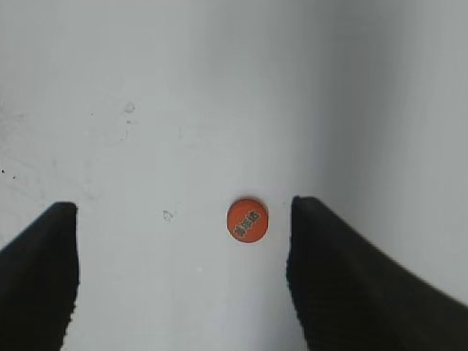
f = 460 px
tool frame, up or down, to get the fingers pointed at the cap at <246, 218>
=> down
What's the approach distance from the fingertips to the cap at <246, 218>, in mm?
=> 176
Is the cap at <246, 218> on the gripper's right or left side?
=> right
